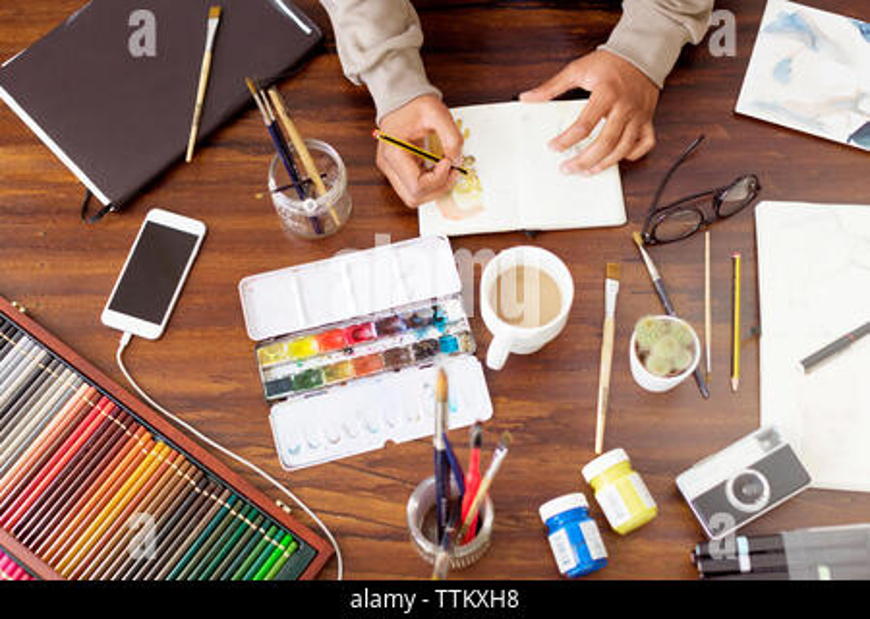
What's the end-to-end length of the vintage camera at 743,482?
Answer:
Tip to tip, the vintage camera at 743,482 measures about 4 inches.
Teleop here, how wide is the watercolor paint set at 362,349 so I can set the jaws?
Answer:
The real width of the watercolor paint set at 362,349 is roughly 9 inches.
If I drew a straight line from the watercolor paint set at 362,349 to the vintage camera at 743,482, how long would it be?
Answer:
The watercolor paint set at 362,349 and the vintage camera at 743,482 are 15 inches apart.
